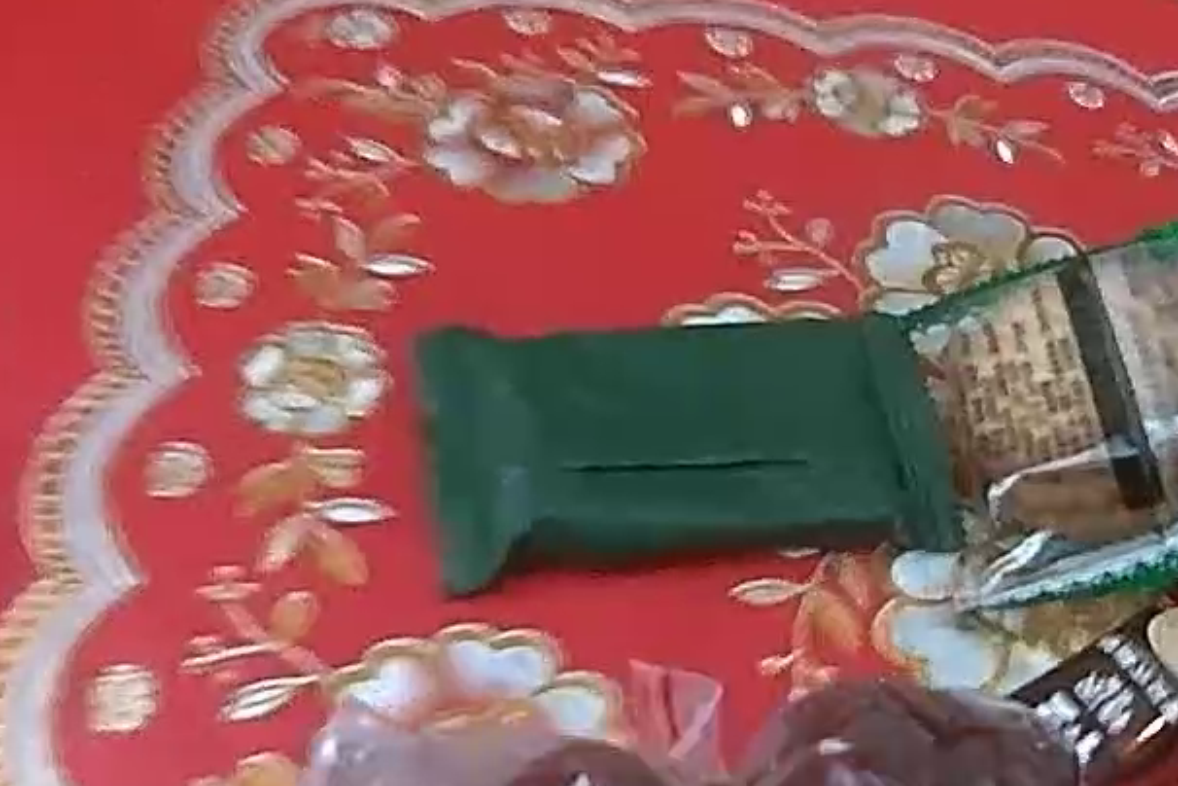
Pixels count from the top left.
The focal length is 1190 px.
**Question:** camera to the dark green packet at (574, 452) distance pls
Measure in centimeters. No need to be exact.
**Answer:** 20 cm

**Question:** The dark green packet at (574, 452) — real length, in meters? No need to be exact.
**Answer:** 0.09 m

